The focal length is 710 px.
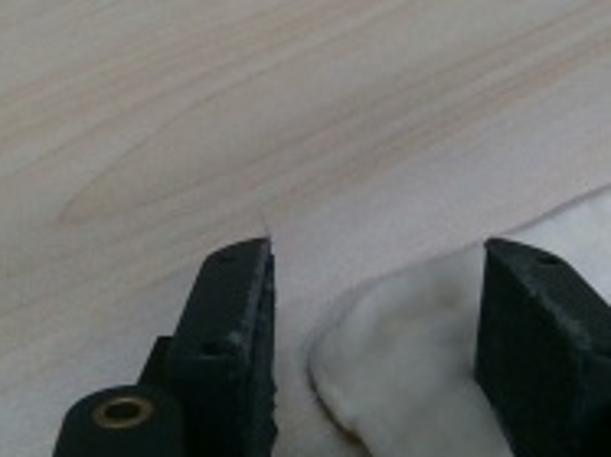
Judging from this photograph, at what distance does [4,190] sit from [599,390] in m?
0.103

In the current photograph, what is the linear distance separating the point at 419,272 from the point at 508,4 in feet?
0.208

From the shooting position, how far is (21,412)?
0.357 ft

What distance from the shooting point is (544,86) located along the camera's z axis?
0.136 meters

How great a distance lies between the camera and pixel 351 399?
109 mm

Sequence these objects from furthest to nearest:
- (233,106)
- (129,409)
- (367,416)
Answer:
(233,106), (367,416), (129,409)

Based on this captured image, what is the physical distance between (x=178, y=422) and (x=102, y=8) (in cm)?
10.4

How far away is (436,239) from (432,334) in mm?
17

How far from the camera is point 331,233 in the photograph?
0.400ft

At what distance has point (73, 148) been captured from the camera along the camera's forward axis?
5.14 inches

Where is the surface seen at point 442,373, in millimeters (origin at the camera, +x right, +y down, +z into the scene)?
(22, 23, 111)

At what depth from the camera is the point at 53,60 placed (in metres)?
0.140

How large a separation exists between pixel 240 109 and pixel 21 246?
4.6 centimetres

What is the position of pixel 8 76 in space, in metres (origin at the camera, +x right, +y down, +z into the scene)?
(-0.057, -0.029, 0.138)

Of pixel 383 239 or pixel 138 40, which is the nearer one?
pixel 383 239

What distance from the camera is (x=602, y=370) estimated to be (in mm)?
69

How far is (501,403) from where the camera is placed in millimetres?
93

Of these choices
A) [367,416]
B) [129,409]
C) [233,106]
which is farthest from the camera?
[233,106]

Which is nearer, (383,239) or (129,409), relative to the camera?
(129,409)

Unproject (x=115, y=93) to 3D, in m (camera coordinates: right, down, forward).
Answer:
(-0.036, -0.026, 0.136)

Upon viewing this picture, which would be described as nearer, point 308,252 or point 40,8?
point 308,252

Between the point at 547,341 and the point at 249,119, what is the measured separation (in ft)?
0.245

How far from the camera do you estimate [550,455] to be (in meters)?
0.075
